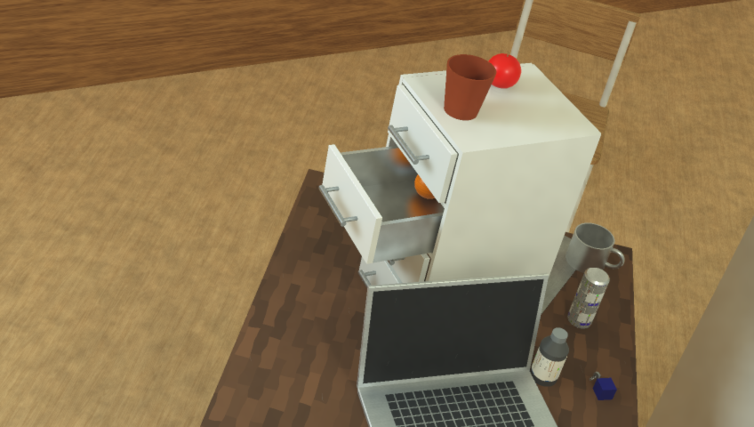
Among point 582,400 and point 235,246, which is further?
point 235,246

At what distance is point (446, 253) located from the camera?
1.835m

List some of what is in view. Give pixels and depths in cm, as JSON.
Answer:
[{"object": "mug", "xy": [591, 248], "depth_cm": 222.1}, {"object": "block", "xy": [605, 389], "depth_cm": 195.3}]

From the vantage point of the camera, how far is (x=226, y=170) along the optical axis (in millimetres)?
3903

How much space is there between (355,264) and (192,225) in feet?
5.187

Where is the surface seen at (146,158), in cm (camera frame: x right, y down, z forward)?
(-89.3, -21.2, 387.6)

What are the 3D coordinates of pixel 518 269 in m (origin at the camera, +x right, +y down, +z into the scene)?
(0.277, 0.109, 1.958)

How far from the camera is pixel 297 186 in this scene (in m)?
3.898

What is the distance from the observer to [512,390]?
76.18 inches

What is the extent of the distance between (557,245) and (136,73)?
276.6cm

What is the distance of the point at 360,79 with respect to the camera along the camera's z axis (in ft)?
15.088

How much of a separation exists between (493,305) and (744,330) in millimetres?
632

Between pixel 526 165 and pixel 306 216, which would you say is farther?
pixel 306 216

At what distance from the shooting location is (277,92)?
4.401 meters

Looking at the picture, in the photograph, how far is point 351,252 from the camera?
2193 millimetres

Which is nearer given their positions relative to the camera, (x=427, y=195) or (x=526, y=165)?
(x=526, y=165)

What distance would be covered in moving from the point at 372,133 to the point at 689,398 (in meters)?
2.159

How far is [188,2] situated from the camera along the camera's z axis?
164.42 inches
